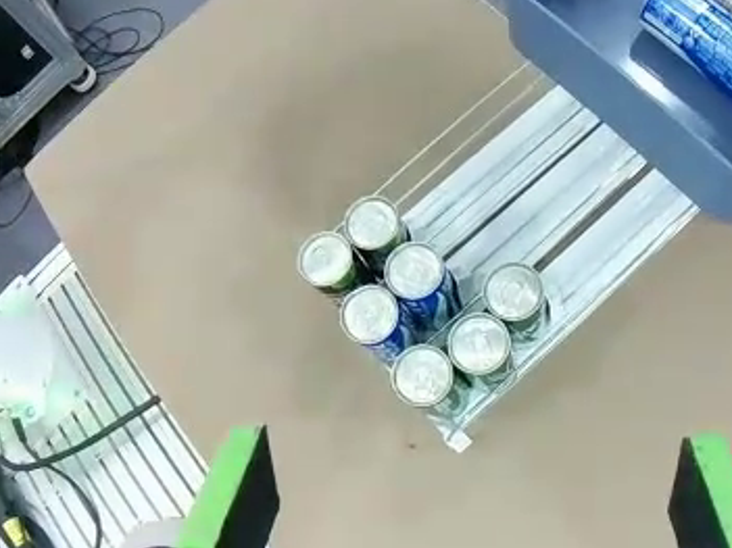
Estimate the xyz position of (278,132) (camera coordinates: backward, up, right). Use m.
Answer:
(-0.885, 0.168, -0.107)

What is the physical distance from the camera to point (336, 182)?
33.36 inches

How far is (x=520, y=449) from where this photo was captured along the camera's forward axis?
0.72 m

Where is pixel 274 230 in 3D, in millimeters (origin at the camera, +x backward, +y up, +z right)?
(-850, 49, -105)

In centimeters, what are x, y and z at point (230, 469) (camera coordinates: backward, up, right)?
(-12.9, -3.5, -2.4)

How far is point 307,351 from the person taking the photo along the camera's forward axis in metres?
0.80

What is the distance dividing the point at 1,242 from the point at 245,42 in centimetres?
146.1

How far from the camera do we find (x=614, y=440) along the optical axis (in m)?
0.69

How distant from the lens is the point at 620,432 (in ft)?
2.28

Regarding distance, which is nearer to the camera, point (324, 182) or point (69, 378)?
point (324, 182)

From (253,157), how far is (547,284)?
1.237 ft

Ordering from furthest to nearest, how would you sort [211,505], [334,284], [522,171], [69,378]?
[69,378] → [522,171] → [334,284] → [211,505]

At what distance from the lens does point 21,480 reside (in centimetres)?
99.5

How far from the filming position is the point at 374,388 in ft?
2.53

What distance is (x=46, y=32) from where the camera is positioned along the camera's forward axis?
5.962 feet

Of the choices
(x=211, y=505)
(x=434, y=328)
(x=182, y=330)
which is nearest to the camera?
(x=211, y=505)

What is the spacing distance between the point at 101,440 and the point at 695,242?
0.77 meters

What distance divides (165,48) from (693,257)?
0.72 m

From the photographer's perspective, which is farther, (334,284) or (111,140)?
(111,140)

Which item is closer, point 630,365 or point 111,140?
point 630,365

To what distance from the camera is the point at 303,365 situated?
79.6cm

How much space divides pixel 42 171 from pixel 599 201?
719mm

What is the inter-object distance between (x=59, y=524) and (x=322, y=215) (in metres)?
0.58
